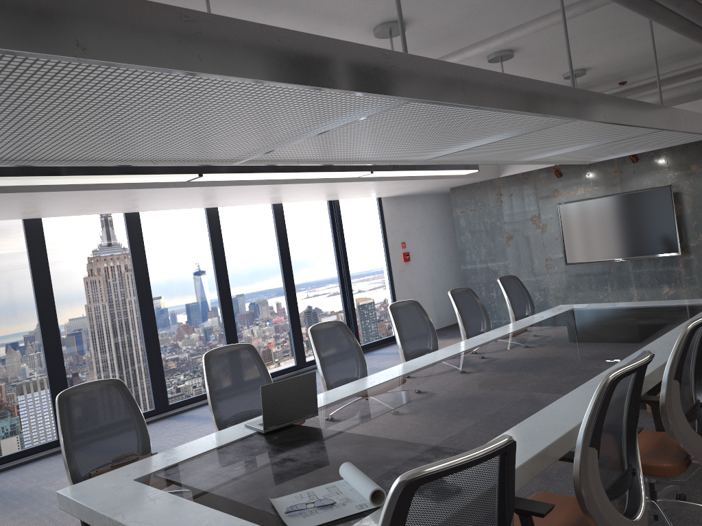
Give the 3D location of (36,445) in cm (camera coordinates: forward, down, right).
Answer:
(651, 196, -336)

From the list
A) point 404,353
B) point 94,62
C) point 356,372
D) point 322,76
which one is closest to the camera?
point 94,62

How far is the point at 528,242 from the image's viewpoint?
9.75 meters

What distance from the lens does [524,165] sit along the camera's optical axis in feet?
31.6

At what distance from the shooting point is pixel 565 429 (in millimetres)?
2779

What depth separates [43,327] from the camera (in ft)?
21.8

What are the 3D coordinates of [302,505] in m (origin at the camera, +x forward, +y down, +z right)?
(2.29, 0.91, -0.18)

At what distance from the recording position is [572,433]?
278 centimetres

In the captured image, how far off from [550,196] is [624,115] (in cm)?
531

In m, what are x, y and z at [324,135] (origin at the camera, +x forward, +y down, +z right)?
(3.13, -0.66, -0.14)

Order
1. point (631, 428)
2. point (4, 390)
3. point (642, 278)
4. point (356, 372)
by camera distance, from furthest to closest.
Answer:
point (642, 278) > point (4, 390) > point (356, 372) > point (631, 428)

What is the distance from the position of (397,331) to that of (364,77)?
344 centimetres

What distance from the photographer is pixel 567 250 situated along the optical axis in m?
9.18

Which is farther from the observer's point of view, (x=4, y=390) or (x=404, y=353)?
(x=4, y=390)

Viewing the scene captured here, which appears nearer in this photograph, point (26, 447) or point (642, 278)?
point (26, 447)

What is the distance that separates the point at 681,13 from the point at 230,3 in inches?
107

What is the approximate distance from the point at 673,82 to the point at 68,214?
7.06 metres

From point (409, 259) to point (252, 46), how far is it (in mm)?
9168

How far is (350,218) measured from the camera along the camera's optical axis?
10.1 meters

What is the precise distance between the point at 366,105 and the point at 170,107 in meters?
0.83

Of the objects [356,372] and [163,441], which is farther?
[163,441]

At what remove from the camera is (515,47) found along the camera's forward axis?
5.65 m

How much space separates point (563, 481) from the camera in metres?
3.99
